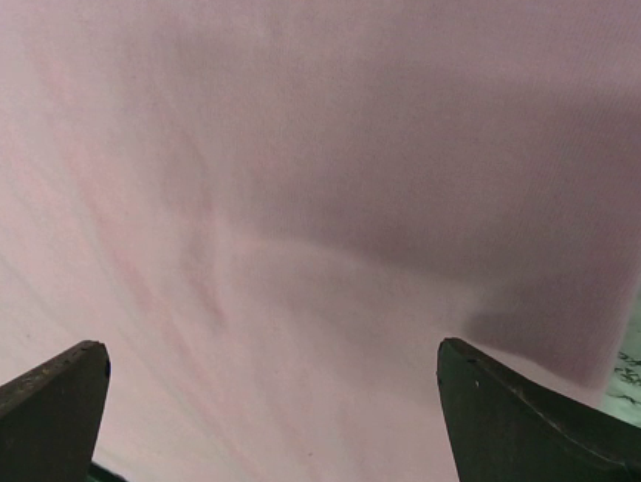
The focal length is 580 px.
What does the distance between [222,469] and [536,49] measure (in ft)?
0.726

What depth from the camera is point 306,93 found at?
143mm

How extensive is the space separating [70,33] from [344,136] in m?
0.089

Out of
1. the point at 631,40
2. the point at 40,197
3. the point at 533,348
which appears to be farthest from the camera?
the point at 40,197

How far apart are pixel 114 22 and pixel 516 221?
0.383ft

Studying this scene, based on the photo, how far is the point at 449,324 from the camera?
0.522 ft

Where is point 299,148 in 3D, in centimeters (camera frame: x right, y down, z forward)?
(-0.6, -2.4, 15.2)

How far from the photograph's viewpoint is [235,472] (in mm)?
256

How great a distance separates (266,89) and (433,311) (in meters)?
0.073

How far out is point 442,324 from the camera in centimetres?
16.0

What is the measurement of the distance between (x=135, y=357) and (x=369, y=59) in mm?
171

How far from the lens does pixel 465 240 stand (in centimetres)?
14.3

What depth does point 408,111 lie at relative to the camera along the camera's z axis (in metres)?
0.133

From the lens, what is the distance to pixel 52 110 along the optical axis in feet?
0.615

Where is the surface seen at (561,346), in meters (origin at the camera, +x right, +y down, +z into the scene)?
(0.061, 0.027, 0.148)

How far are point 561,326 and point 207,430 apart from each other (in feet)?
0.536

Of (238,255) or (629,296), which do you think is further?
(238,255)

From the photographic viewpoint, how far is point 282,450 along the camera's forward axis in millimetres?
230

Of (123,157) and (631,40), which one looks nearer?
(631,40)

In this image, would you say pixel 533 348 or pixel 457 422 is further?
pixel 533 348

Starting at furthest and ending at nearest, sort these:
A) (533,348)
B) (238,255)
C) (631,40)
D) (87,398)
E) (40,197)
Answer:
(40,197) → (238,255) → (533,348) → (87,398) → (631,40)

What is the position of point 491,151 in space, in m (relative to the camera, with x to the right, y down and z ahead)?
(0.037, -0.019, 0.129)

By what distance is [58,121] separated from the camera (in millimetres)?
189
